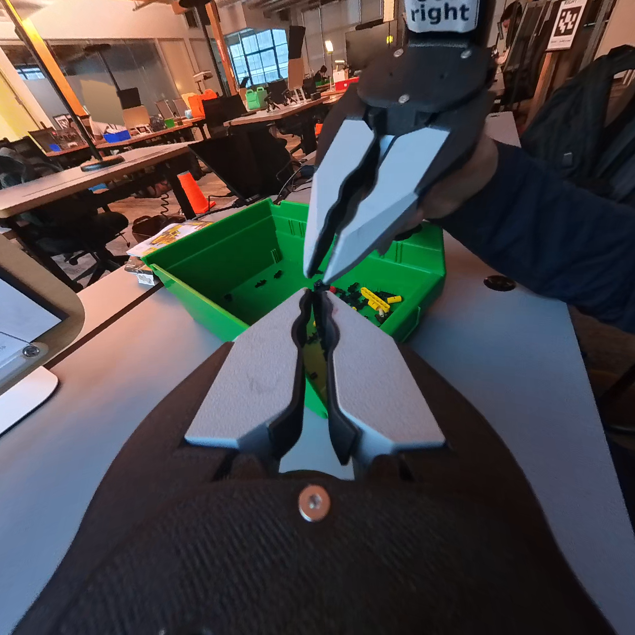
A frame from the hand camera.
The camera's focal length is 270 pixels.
Depth to the surface at 577,63, please.
Answer:
395.1cm.
How distant is the surface at 378,592 from the surface at 470,171?
Answer:
24.9cm.
How distant is the surface at 424,412 from the surface at 114,138?
Answer:
531.4cm.
